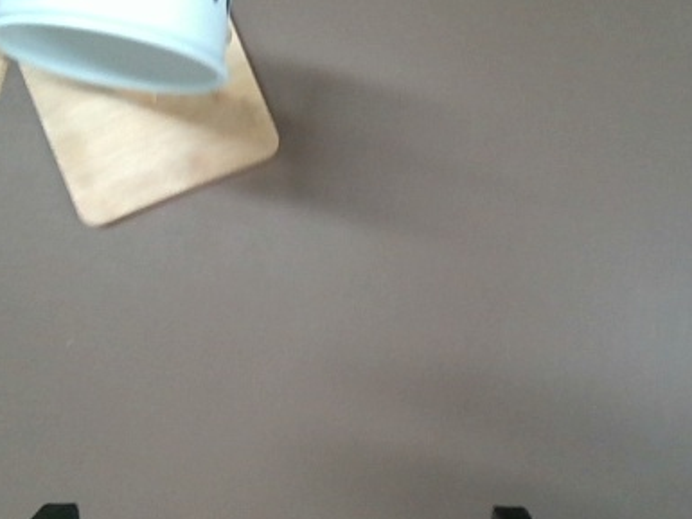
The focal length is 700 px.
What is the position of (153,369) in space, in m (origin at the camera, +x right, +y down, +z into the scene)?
(-0.147, 0.084, 0.526)

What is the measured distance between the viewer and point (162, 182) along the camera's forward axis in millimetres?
521

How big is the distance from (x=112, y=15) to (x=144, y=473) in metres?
0.383

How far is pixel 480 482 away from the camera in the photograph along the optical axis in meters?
0.528

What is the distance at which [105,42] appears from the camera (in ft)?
0.903

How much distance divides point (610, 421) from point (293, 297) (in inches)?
10.21

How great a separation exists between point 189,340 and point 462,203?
0.762 ft

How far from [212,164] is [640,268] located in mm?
334

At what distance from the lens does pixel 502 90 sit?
1.758ft

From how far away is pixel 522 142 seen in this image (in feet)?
1.757

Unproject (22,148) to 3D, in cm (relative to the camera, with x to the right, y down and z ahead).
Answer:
(-24.8, -8.5, 52.9)

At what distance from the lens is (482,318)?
53.2 centimetres

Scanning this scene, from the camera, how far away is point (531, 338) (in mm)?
532

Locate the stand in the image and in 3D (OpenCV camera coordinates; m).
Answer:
(157,142), at (-0.142, -0.087, 0.522)

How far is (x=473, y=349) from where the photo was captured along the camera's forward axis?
1.742 feet
